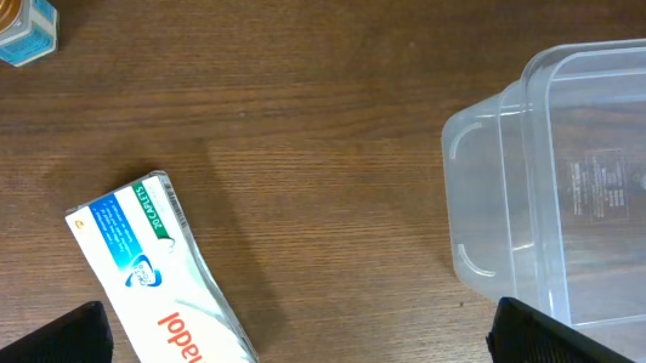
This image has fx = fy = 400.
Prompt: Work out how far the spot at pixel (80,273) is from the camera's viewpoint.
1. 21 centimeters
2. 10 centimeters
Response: 1

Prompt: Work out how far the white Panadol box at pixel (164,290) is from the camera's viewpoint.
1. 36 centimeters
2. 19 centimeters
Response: 2

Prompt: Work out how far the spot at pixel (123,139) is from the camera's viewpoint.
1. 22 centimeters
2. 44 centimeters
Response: 1

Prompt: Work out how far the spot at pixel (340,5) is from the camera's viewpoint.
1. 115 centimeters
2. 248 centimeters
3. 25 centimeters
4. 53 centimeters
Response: 3

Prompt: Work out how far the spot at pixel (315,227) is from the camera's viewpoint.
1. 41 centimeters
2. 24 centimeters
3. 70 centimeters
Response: 2

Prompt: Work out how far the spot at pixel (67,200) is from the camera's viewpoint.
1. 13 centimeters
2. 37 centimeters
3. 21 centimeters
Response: 3

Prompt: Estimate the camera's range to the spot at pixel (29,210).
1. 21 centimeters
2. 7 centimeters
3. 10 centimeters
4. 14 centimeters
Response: 1

